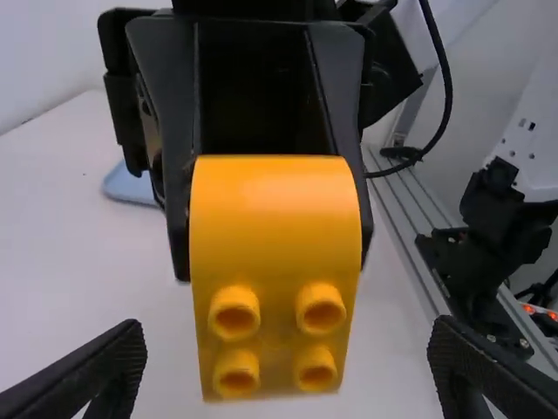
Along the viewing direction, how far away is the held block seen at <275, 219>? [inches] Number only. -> 2.5
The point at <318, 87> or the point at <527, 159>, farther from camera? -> point at <527, 159>
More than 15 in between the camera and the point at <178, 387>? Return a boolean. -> False
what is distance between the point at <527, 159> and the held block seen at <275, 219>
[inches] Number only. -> 13.9
